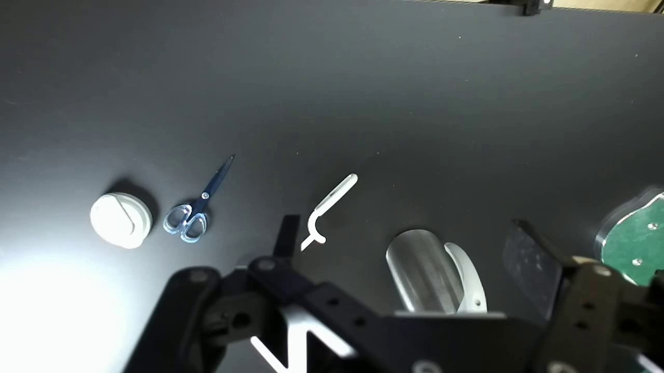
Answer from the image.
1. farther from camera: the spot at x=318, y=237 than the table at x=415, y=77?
yes
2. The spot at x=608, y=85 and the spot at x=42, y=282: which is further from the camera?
the spot at x=42, y=282
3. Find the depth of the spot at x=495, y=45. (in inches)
20.3 in
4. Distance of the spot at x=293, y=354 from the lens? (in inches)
3.9 in
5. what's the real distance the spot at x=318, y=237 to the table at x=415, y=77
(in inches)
11.3 in
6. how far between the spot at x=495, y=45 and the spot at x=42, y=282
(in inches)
31.4 in
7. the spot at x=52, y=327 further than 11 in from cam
yes
